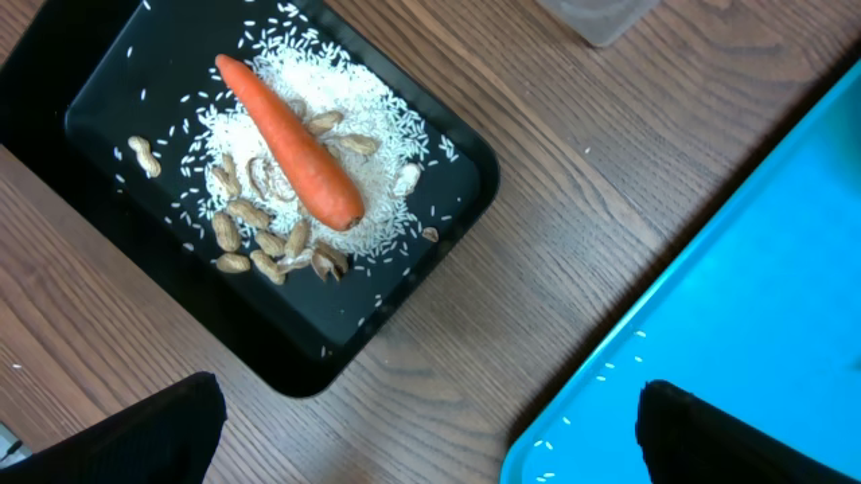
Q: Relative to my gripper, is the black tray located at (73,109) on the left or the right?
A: Left.
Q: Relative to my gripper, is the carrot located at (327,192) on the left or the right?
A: Left.
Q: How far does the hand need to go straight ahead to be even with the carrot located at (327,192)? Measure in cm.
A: 15.4 centimetres.
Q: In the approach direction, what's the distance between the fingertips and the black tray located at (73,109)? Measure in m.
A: 0.227 metres.
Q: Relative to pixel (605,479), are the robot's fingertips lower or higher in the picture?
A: Higher.
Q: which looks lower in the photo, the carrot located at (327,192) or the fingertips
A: The fingertips.
